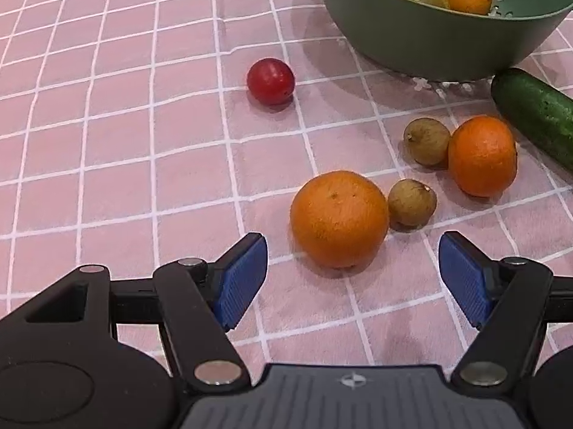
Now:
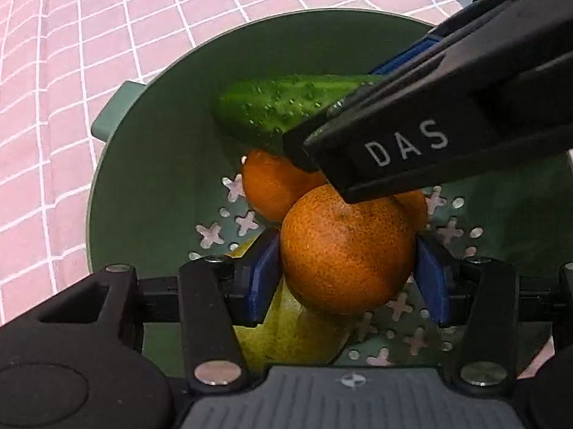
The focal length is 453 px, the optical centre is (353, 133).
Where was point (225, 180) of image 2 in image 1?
out of view
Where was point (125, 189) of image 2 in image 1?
out of view
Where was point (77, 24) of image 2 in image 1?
out of view
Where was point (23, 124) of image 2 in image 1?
out of view
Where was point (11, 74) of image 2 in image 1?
out of view
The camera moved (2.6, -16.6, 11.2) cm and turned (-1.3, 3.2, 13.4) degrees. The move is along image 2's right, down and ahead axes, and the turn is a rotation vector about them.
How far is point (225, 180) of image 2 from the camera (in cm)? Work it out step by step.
Match in image 1: out of view, so can't triangulate
Depth by eye ≈ 24.2 cm
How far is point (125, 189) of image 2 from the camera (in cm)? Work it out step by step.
Match in image 1: out of view, so can't triangulate
Depth by eye ≈ 17.7 cm
